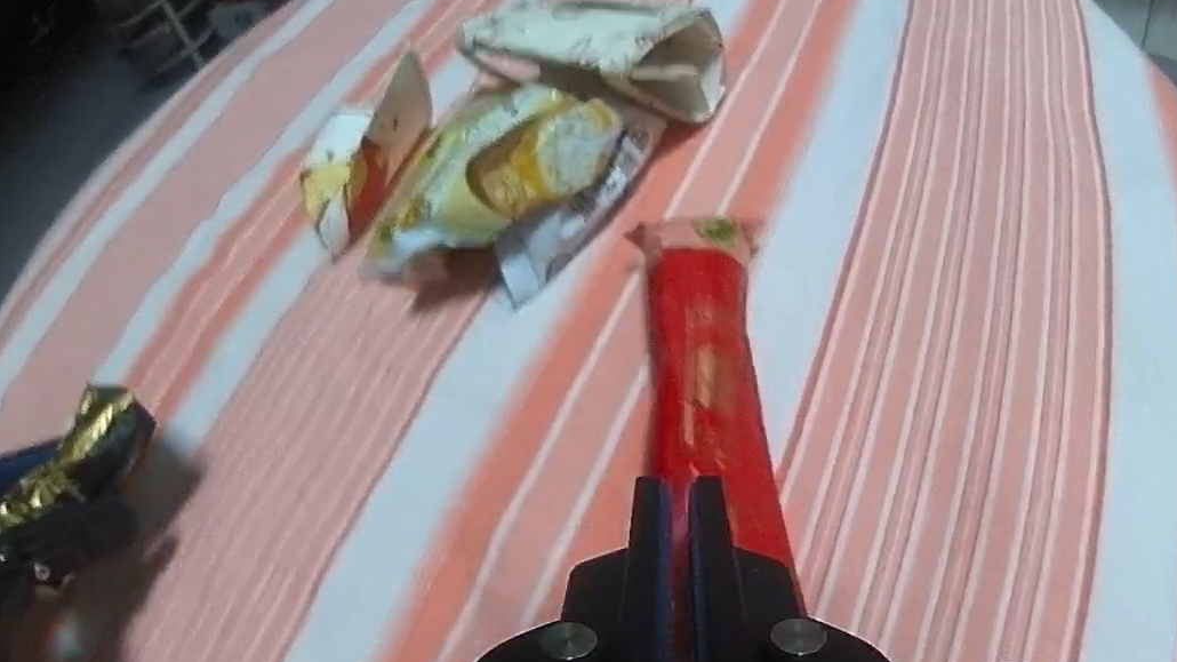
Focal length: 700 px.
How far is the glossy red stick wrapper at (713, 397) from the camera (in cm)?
15.6
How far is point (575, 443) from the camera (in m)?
0.18
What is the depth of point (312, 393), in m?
0.20
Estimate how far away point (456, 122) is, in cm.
22.0
